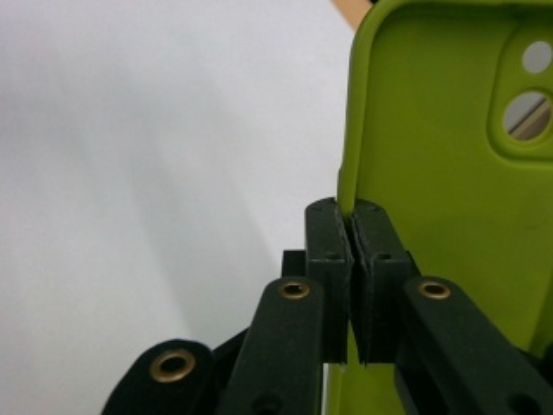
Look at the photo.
(1) i need the depth for the surface at (6, 203)
Solution: Roughly 24.0 cm.
(2) camera to the surface at (489, 31) distance pls
Solution: Roughly 8.7 cm.
(3) Report the depth value at the lime-green phone case @ (479, 173).
Solution: Roughly 9.8 cm.
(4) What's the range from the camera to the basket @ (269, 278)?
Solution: This photo doesn't show any basket.
